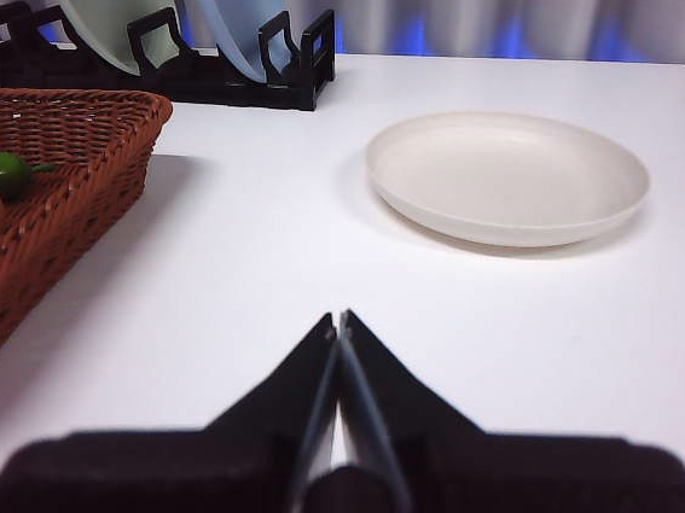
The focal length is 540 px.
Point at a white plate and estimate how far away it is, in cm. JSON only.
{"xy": [508, 175], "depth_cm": 42.9}
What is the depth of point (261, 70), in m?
0.58
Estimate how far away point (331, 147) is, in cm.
49.4
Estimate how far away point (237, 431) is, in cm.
7.7
